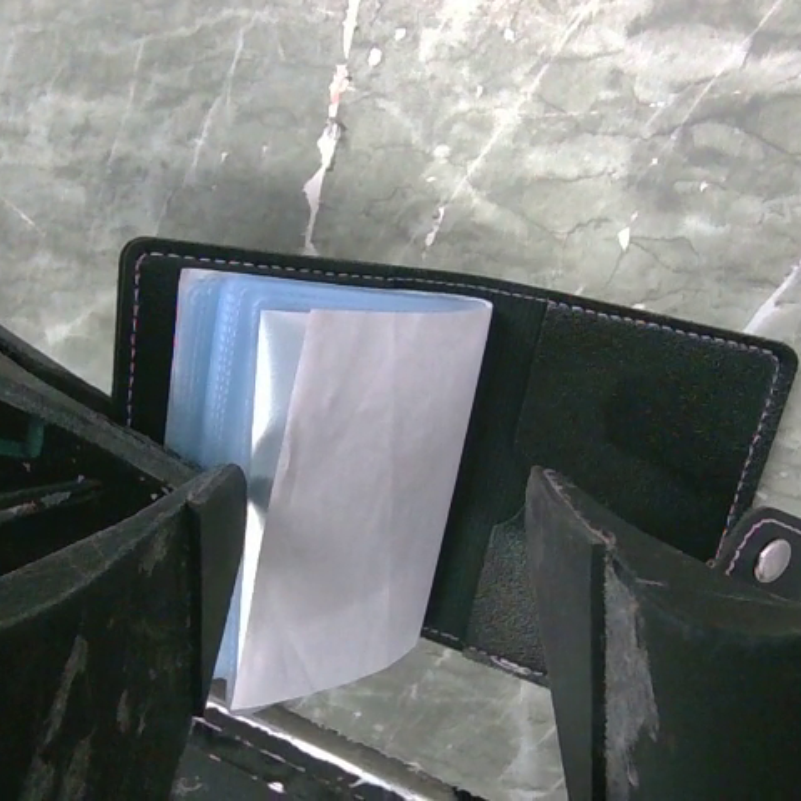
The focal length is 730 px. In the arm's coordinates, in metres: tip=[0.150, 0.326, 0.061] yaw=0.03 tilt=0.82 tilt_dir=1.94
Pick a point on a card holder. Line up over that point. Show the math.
Card holder: at (631, 399)
Spot straight below the gripper: (413, 470)
Error right in the picture ≈ 0.045 m
Error up in the picture ≈ 0.015 m
Picture right, in the arm's axes = (cos(yaw), sin(yaw)) = (cos(0.03), sin(0.03)) = (1.000, 0.030)
Picture up, in the arm's axes = (-sin(yaw), cos(yaw)) = (-0.030, 1.000)
Move = error right × picture right + error up × picture up = 0.045 × (1.000, 0.030) + 0.015 × (-0.030, 1.000) = (0.045, 0.016) m
Target = tip + move = (0.150, 0.326) + (0.045, 0.016) = (0.195, 0.342) m
Distance to move = √(0.045² + 0.016²) = 0.048 m
Already lined up (within 0.02 m)? 0.048 ≥ 0.02, so no
